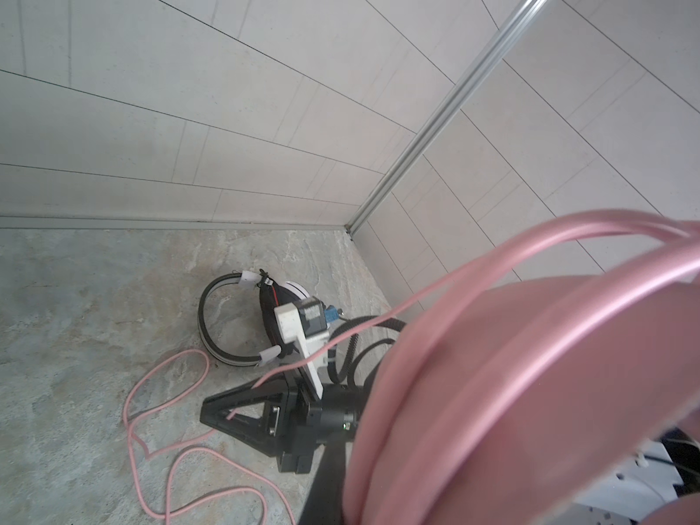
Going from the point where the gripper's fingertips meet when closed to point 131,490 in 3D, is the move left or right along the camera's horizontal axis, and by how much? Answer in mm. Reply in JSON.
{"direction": "left", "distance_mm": 254}

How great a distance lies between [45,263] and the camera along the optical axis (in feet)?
1.360

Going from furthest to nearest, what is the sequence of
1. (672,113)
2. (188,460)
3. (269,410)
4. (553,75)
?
1. (553,75)
2. (672,113)
3. (188,460)
4. (269,410)

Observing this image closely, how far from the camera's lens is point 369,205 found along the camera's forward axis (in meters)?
0.948

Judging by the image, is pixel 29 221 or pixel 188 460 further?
pixel 29 221

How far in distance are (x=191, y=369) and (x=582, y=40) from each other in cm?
91.3

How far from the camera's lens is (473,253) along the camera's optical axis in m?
0.767

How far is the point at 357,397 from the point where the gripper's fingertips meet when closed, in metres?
0.239

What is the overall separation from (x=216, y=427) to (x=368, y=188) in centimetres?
75.1

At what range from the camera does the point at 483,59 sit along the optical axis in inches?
27.67

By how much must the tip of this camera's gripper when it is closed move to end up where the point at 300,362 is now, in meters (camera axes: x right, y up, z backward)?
(-0.049, -0.039, -0.201)

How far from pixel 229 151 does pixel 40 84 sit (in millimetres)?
247

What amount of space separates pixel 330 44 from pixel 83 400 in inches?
23.48

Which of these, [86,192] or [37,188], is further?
[86,192]

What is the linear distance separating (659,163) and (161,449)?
2.988ft

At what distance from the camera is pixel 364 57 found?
1.825 feet

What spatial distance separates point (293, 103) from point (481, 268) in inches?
22.58

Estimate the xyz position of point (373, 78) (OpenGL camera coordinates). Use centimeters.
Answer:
(4.6, 34.0, -60.3)

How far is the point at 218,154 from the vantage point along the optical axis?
0.556 metres

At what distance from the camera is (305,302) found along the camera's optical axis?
0.298m

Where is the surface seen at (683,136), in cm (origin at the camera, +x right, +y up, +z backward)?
(57.6, 20.3, -52.5)

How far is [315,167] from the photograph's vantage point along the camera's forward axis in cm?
71.3

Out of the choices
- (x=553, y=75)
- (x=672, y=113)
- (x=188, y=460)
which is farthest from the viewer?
(x=553, y=75)

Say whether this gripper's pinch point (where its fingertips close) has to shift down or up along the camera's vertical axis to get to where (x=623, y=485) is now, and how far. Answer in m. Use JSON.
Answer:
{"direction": "down", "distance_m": 0.131}

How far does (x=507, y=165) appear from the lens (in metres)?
0.704

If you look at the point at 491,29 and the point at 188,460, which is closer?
the point at 188,460

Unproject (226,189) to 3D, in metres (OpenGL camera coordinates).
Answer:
(-0.262, 0.143, -0.629)
